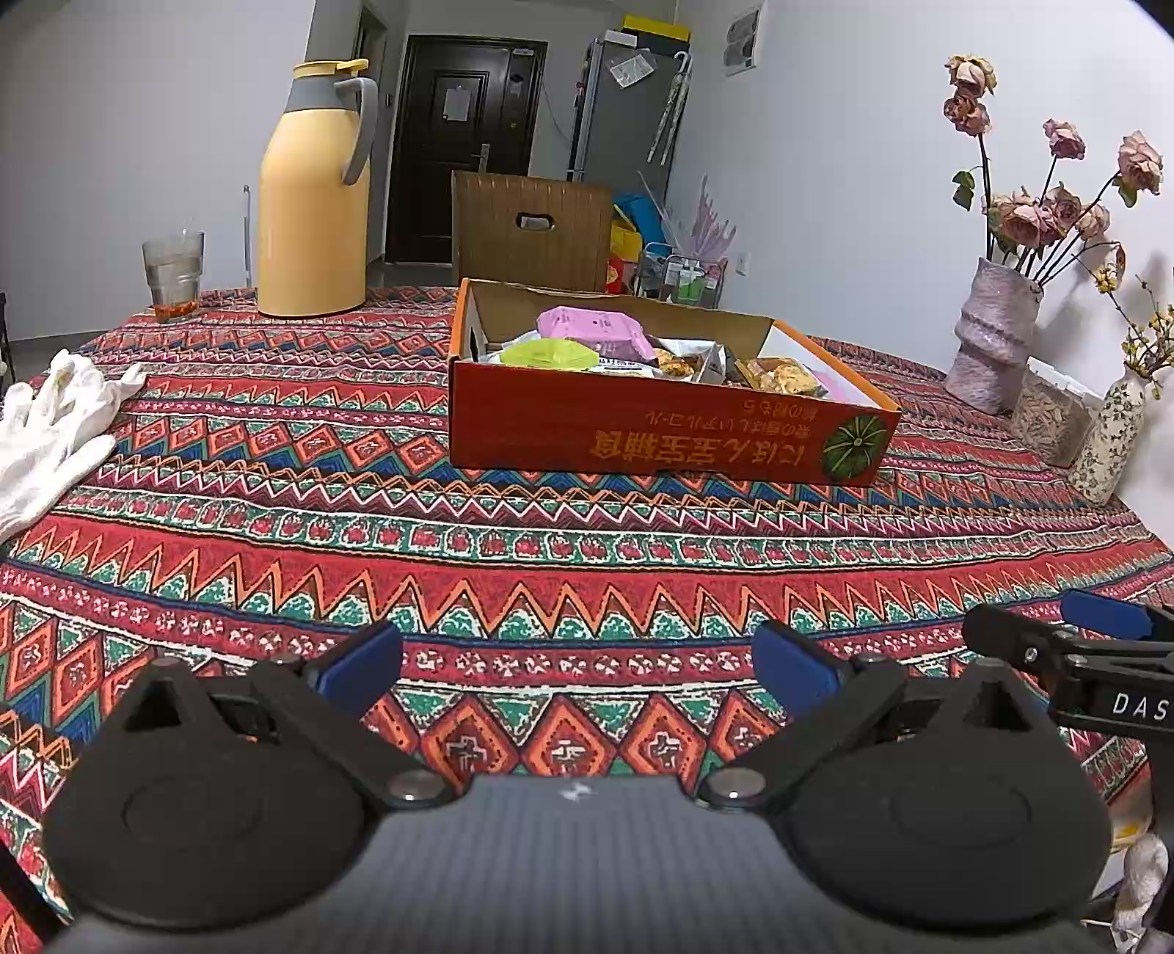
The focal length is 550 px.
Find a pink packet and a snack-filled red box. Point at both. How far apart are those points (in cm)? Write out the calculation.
Pink packet: at (609, 332), depth ≈ 39.1 cm
Snack-filled red box: at (515, 419), depth ≈ 31.8 cm
Gap across the image ≈ 9.5 cm
Depth gap = 39.1 − 31.8 = 7.3 cm
Distance = √(gap across the image² + depth gap²) = √(9.5² + 7.3²) = 12.0 cm
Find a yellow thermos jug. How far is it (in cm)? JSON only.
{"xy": [315, 170], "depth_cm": 46.9}
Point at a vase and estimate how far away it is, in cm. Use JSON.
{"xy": [996, 326], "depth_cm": 63.3}
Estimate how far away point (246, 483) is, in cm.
28.2
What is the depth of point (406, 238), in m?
4.283
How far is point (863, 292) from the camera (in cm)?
122.2
